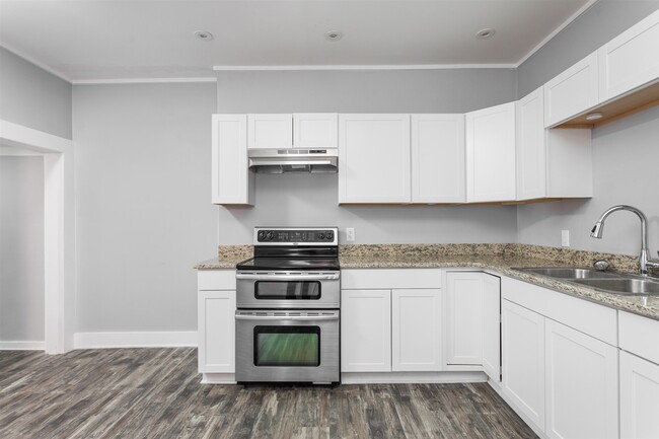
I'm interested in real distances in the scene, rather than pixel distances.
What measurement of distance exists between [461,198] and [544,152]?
73cm

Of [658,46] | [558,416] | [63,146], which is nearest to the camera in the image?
[658,46]

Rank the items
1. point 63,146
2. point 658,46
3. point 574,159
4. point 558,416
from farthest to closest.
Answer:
point 63,146 > point 574,159 > point 558,416 > point 658,46

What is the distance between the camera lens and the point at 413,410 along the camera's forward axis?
2232 millimetres

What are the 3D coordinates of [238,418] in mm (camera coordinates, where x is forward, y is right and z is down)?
(2154, -594, 1301)

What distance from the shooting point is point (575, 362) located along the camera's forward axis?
1.54 meters

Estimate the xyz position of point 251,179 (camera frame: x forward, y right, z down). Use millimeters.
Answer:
(3012, -710, -362)

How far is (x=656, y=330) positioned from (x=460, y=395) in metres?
1.58

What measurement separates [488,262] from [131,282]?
344 centimetres

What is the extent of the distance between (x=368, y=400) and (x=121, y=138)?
11.3 ft

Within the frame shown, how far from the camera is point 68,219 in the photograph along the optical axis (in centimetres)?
335

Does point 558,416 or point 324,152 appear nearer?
point 558,416

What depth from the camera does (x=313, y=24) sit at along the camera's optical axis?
2502 millimetres

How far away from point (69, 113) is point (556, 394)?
15.4ft

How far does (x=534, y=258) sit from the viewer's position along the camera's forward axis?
112 inches

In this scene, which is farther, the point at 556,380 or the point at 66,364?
the point at 66,364

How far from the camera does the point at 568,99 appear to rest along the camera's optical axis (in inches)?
79.4

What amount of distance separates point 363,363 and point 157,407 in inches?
59.0

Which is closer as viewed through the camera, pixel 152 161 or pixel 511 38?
pixel 511 38

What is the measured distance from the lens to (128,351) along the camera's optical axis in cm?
332

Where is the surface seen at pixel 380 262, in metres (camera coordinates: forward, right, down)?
(2.65, 0.41, 0.34)

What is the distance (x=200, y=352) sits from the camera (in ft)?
8.35

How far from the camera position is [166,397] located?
2422 millimetres
